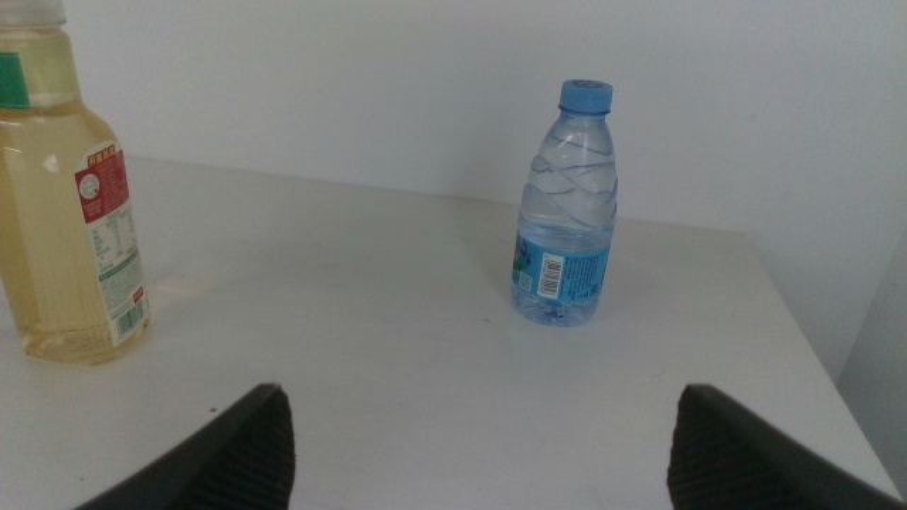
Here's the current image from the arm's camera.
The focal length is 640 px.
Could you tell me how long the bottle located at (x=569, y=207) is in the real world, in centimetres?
17.2 centimetres

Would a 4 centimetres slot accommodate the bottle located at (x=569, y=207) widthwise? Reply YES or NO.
NO

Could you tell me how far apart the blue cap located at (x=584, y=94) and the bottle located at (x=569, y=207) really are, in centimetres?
7.4 centimetres

